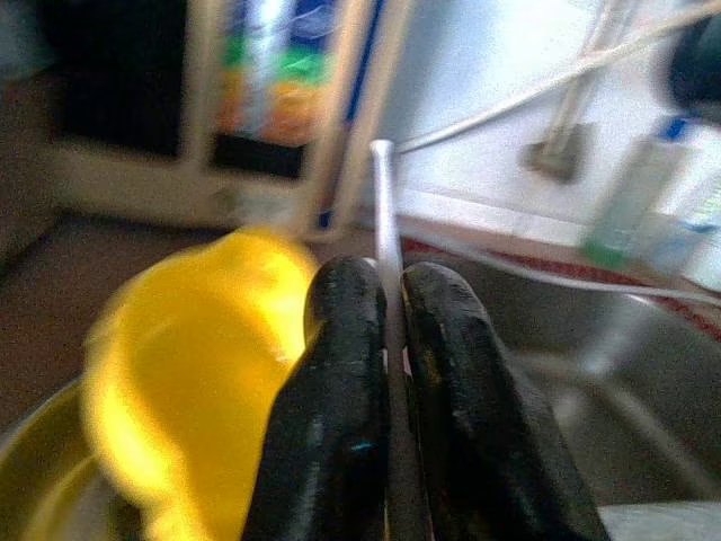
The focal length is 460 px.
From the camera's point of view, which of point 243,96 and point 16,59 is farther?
point 243,96

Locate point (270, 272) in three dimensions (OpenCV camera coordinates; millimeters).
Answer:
(-45, -1, 217)

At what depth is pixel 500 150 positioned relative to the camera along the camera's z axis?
538 millimetres

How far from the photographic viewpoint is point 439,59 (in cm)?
46.9

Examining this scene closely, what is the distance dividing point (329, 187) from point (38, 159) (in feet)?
0.593

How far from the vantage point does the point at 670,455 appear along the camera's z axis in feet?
1.711

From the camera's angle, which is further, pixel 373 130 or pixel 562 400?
pixel 562 400

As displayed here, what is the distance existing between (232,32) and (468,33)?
0.934 feet

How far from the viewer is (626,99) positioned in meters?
0.543

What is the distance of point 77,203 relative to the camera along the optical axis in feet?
0.988

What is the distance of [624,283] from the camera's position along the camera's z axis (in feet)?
1.886

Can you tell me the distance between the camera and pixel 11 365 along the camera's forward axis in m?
0.207

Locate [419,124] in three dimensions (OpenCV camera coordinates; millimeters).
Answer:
(60, -164, 497)

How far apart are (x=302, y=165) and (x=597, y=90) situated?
1.308ft

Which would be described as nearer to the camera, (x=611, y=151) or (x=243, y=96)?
(x=243, y=96)

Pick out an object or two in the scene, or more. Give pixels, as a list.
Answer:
- thin silver metal utensil handle (384, 214)

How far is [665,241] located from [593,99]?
0.220 metres

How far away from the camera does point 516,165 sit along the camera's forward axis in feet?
1.816
